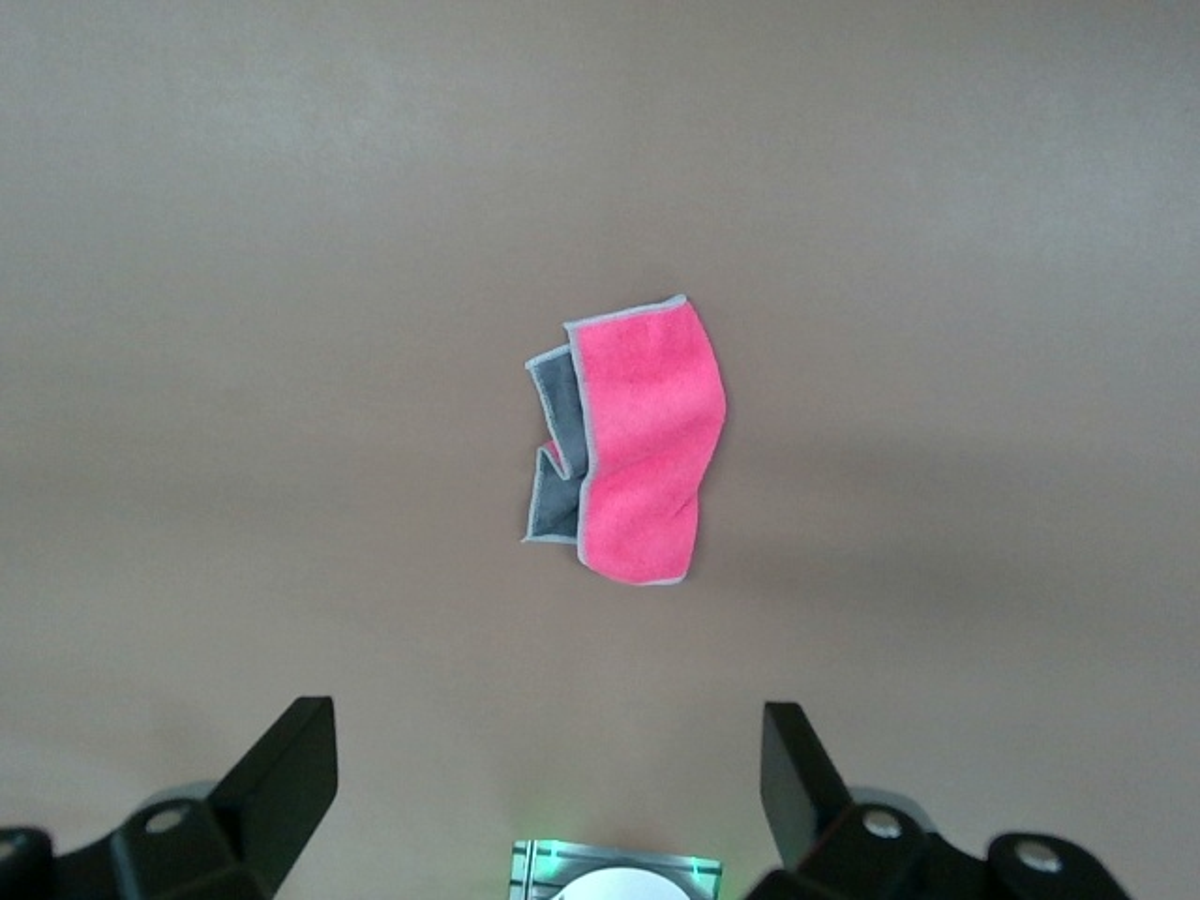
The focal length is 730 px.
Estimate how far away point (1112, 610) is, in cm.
59.3
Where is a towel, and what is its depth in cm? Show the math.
Pixel: (630, 394)
Edge pixels: (624, 582), (627, 310)
Apparent size = sqrt((627 - 624)**2 + (582 - 310)**2) = 272 px
Real size ~ 21.5 cm
Distance from the camera = focal length * real size / apparent size = 730 * 21.5 / 272 = 57.7 cm
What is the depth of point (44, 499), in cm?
58.7
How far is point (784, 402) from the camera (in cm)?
55.3
